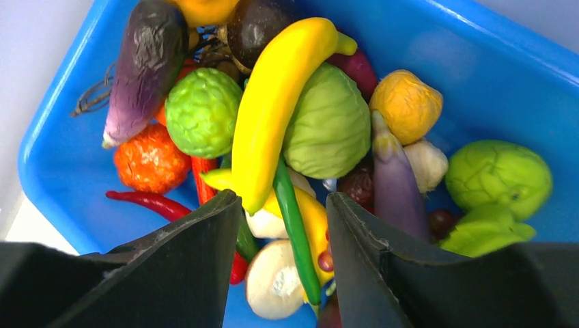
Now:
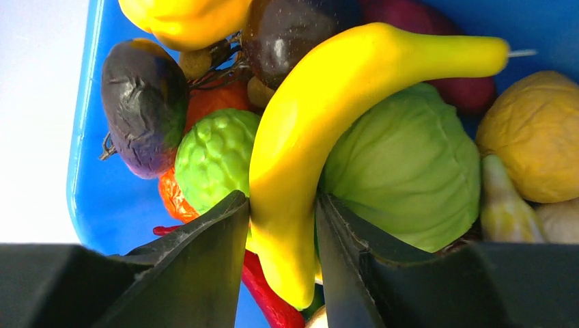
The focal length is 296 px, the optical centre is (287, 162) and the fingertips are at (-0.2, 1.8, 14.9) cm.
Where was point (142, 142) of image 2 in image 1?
[152, 73]
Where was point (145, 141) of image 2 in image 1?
[155, 72]
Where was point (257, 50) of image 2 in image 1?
[241, 29]
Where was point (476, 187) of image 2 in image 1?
[368, 124]
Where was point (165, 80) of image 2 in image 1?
[181, 30]
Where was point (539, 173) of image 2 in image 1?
[398, 118]
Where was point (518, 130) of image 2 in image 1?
[388, 94]
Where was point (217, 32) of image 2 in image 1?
[211, 18]
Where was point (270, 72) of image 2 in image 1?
[248, 45]
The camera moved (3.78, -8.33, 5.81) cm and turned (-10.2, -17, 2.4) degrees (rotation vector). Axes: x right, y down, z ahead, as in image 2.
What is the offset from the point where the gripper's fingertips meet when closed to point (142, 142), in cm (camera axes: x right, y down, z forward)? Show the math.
In image 1: (152, 73)
Lens distortion: small
With the camera's turn undone = (152, 73) rotated by (10.2, 17, -2.4) degrees = (238, 26)
Parallax in y = 26 - 142 = -116 px
Pixels from centre = 26 - 162 = -136 px
Depth = (focal length * move down - pixels from centre * move ahead) / parallax = (296 * (-8.33) - (-136) * 5.81) / (-116) = (-2465.68 - (-790.16)) / (-116) = -1675.52 / (-116) = 14.4 cm
Right of the camera = (x - centre x) * depth / focal length = (142 - 287) * 14.4 / 296 = -7.1 cm
Down from the camera = (y - centre y) * depth / focal length = (142 - 162) * 14.4 / 296 = -1.0 cm
Offset = (right, down, depth) - fingertips = (-7.1, -1.0, 14.4) - (-0.2, 1.8, 14.9) = (-6.9, -2.8, -0.5) cm
Would the fingertips close on that exact spot? no
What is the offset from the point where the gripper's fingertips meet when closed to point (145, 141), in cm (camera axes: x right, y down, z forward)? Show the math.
In image 1: (155, 72)
Lens distortion: small
With the camera's turn undone = (155, 72) rotated by (10.2, 17, -2.4) degrees = (241, 25)
Parallax in y = 25 - 141 = -116 px
Pixels from centre = 25 - 162 = -137 px
Depth = (focal length * move down - pixels from centre * move ahead) / parallax = (296 * (-8.33) - (-137) * 5.81) / (-116) = (-2465.68 - (-795.97)) / (-116) = -1669.71 / (-116) = 14.4 cm
Right of the camera = (x - centre x) * depth / focal length = (145 - 287) * 14.4 / 296 = -6.9 cm
Down from the camera = (y - centre y) * depth / focal length = (141 - 162) * 14.4 / 296 = -1.0 cm
Offset = (right, down, depth) - fingertips = (-6.9, -1.0, 14.4) - (-0.2, 1.8, 14.9) = (-6.7, -2.8, -0.5) cm
Would the fingertips close on that exact spot? no
